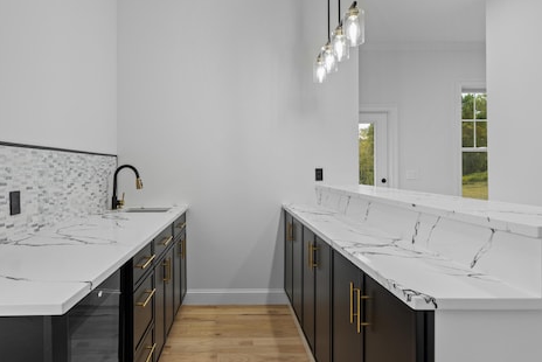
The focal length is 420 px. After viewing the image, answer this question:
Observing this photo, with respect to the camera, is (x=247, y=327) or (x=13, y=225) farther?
(x=247, y=327)

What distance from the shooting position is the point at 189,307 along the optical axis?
343 cm

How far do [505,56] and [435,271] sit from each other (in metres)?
3.21

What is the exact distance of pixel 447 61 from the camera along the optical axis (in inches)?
214

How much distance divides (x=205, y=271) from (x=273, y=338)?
939 mm

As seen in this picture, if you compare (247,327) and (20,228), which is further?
(247,327)

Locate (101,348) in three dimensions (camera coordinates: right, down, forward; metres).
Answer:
(-0.54, 0.53, 1.28)

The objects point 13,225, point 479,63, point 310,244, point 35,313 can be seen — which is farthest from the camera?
point 479,63

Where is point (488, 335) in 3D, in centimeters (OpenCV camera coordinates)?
(53, 38, 108)

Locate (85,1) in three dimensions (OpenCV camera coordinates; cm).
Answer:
(-125, -121, 269)

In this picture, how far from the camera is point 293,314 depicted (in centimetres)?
325

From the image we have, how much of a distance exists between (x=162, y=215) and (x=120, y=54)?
1.59 meters

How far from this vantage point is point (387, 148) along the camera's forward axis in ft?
18.0

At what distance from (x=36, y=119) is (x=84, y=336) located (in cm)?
135

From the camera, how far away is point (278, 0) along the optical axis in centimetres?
352

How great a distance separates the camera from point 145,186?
3.42 m

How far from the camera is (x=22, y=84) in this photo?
188 centimetres

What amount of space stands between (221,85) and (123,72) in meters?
0.83

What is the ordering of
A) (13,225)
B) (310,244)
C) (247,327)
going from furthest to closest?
1. (247,327)
2. (310,244)
3. (13,225)

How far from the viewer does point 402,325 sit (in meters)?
1.12

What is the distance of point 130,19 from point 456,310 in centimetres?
332

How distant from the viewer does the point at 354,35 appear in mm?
2216
